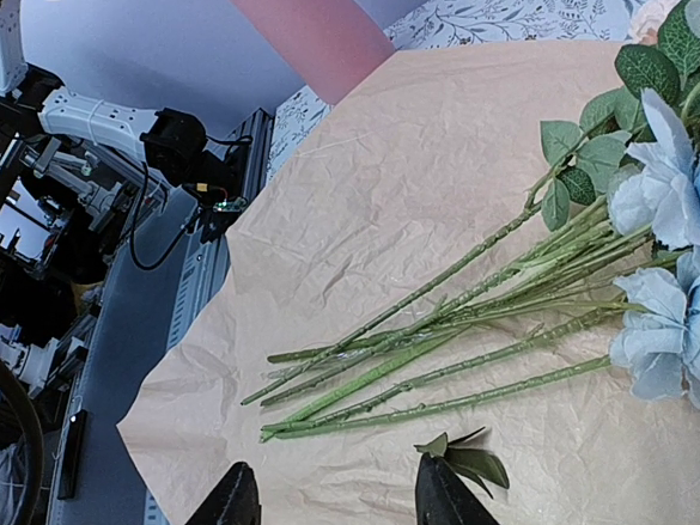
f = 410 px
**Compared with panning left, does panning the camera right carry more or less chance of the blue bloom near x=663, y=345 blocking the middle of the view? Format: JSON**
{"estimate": "more"}

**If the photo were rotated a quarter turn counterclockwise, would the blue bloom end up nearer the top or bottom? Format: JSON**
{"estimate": "top"}

